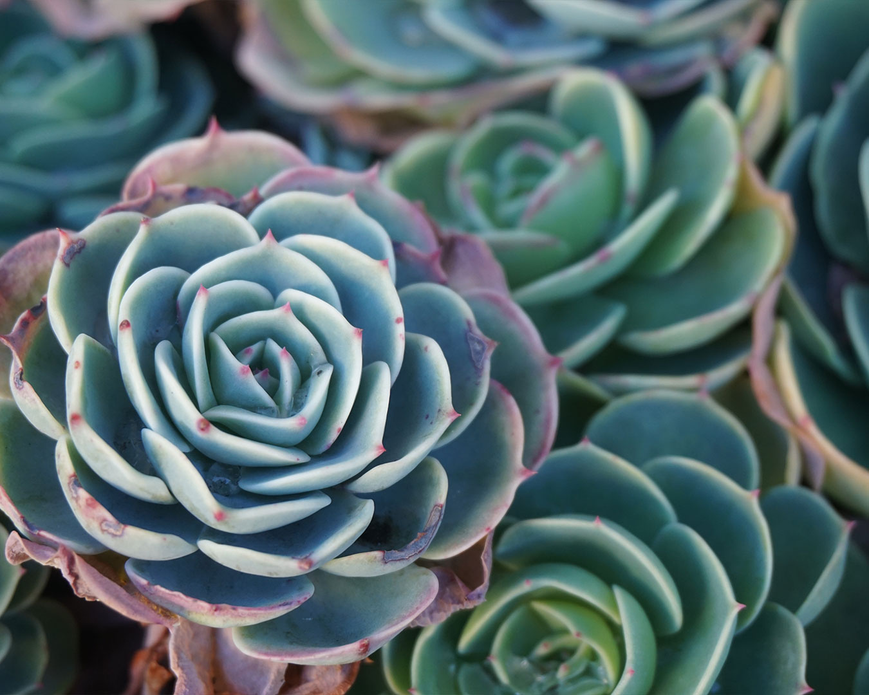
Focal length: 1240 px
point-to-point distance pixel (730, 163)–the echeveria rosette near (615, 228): 3.2 cm
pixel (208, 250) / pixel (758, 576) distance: 12.9 cm
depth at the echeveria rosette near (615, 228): 30.8 cm
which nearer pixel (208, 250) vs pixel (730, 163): pixel (208, 250)
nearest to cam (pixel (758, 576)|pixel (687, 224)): pixel (758, 576)
